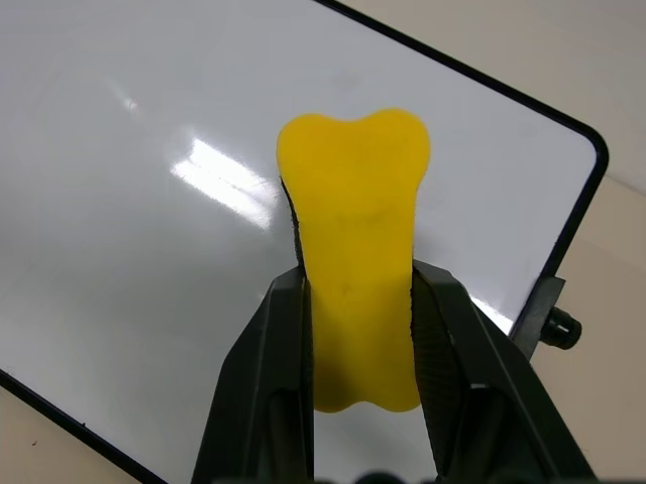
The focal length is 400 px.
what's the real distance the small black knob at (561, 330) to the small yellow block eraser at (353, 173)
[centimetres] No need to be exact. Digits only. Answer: 10
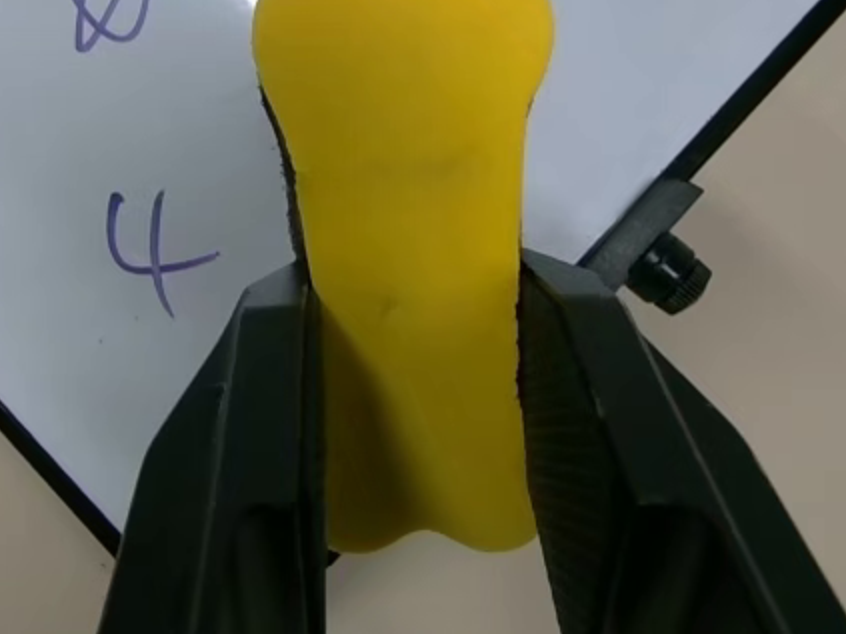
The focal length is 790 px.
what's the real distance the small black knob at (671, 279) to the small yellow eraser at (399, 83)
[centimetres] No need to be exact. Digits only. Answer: 9
